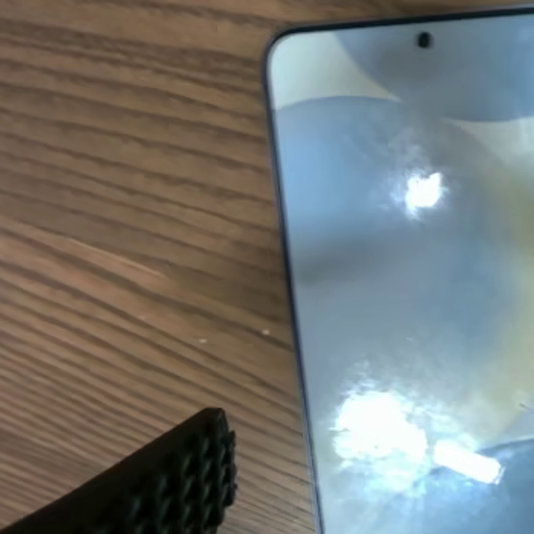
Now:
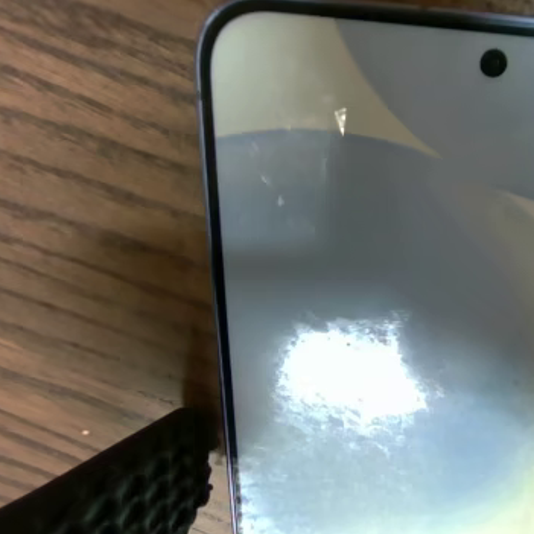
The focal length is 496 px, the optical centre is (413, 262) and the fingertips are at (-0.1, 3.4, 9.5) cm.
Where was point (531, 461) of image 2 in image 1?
[513, 329]
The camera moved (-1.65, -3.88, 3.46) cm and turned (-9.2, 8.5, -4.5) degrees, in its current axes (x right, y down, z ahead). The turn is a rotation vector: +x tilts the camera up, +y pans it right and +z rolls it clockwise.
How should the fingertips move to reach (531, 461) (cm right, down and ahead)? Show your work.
In image 1: (513, 329)
Lens distortion: small
With the camera's turn undone = (513, 329) rotated by (9.2, -8.5, 4.5) degrees = (435, 253)
Shift in y = 253 - 461 = -208 px
Pixels from centre = 253 - 262 = -9 px
Depth = (focal length * move down - pixels from centre * move ahead) / shift = (496 * (-3.88) - (-9) * 3.46) / (-208) = (-1924.48 - (-31.14)) / (-208) = -1893.34 / (-208) = 9.1 cm
Right of the camera = (x - centre x) * depth / focal length = (531 - 413) * 9.1 / 496 = 2.2 cm
Down from the camera = (y - centre y) * depth / focal length = (461 - 262) * 9.1 / 496 = 3.7 cm
From the fingertips = (right, down, depth) - fingertips = (2.2, 3.7, 9.1) - (-0.1, 3.4, 9.5) = (2.3, 0.3, -0.4) cm
Between the fingers? maybe
